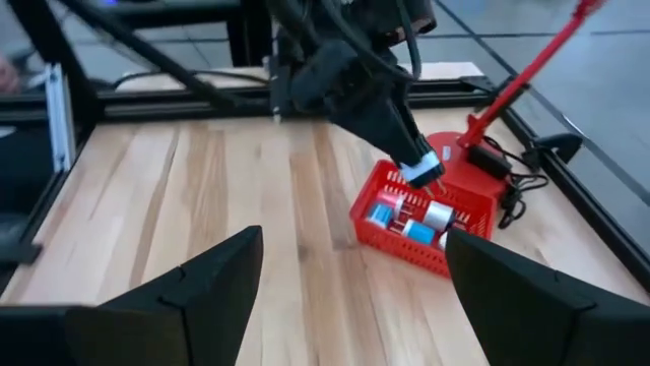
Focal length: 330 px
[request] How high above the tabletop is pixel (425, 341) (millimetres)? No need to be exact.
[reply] 0 mm
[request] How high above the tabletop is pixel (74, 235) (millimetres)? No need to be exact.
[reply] 0 mm
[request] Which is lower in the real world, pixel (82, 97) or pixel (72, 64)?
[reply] Pixel (82, 97)
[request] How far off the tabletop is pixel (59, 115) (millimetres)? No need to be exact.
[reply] 53 mm
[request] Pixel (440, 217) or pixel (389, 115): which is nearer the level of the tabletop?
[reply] Pixel (440, 217)
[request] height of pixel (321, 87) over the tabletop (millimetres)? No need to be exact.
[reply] 234 mm
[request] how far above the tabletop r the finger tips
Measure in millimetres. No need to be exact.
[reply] 261 mm
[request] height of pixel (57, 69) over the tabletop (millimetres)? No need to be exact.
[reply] 101 mm
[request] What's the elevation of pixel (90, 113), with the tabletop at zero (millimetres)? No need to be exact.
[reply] 22 mm
